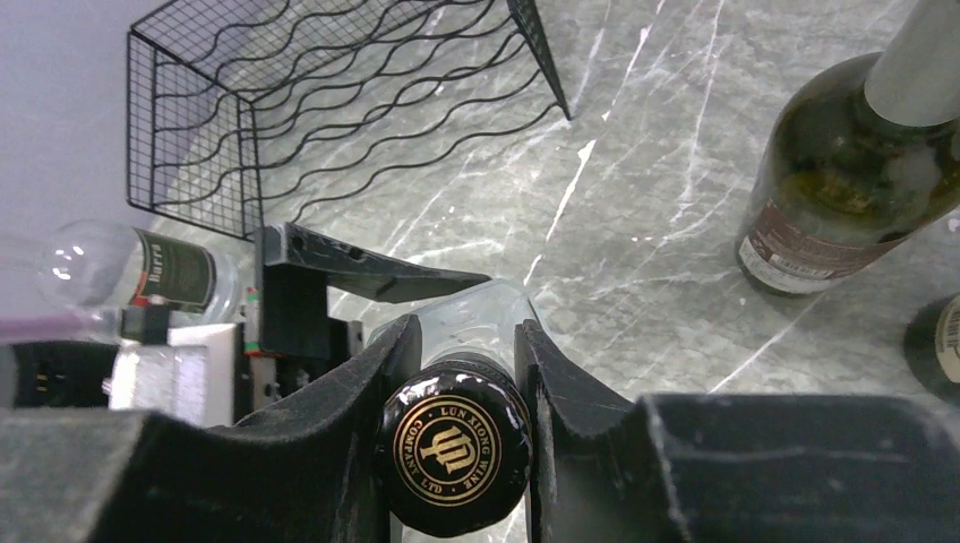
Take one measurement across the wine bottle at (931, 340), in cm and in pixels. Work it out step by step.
Physical size ~ 5.5 cm
Opposite edges: (931, 303), (931, 391)
Apparent size = 391 - 303 = 88 px
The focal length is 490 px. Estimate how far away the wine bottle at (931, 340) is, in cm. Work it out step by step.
Distance from the camera = focal length * physical size / apparent size = 490 * 5.5 / 88 = 30.6 cm
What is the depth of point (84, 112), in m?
0.56
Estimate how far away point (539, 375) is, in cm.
9.7
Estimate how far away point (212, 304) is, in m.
0.53
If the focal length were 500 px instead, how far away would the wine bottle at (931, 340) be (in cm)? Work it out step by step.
Distance from the camera = focal length * physical size / apparent size = 500 * 5.5 / 88 = 31.2 cm
